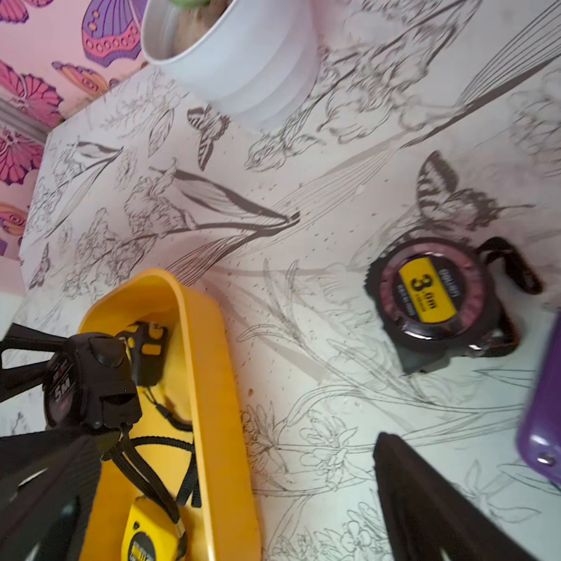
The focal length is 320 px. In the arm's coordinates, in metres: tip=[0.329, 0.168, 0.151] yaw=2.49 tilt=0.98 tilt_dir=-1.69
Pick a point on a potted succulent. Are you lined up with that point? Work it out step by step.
Potted succulent: at (239, 49)
Where the gripper would land, going straight down: (370, 423)
Gap right in the image ≈ -0.030 m
Gap up in the image ≈ 0.224 m
Image right, in the arm's axes = (cos(yaw), sin(yaw)) = (cos(2.49), sin(2.49)) = (-0.795, 0.606)
Image up, in the arm's axes = (-sin(yaw), cos(yaw)) = (-0.606, -0.795)
Move = gap right × image right + gap up × image up = -0.030 × (-0.795, 0.606) + 0.224 × (-0.606, -0.795) = (-0.112, -0.196) m
Goal = tip + move = (0.329, 0.168) + (-0.112, -0.196) = (0.217, -0.028) m
Length of the move = √((-0.112)² + (-0.196)²) = 0.226 m
Lined up (within 0.02 m)? 0.226 ≥ 0.02, so no
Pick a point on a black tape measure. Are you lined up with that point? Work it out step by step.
Black tape measure: at (429, 281)
Where the gripper would land, going straight down: (370, 423)
Gap right in the image ≈ 0.050 m
Gap up in the image ≈ 0.070 m
Image right, in the arm's axes = (cos(yaw), sin(yaw)) = (cos(2.49), sin(2.49)) = (-0.795, 0.606)
Image up, in the arm's axes = (-sin(yaw), cos(yaw)) = (-0.606, -0.795)
Move = gap right × image right + gap up × image up = 0.050 × (-0.795, 0.606) + 0.070 × (-0.606, -0.795) = (-0.082, -0.025) m
Goal = tip + move = (0.329, 0.168) + (-0.082, -0.025) = (0.247, 0.143) m
Length of the move = √((-0.082)² + (-0.025)²) = 0.086 m
Lined up (within 0.02 m)? 0.086 ≥ 0.02, so no
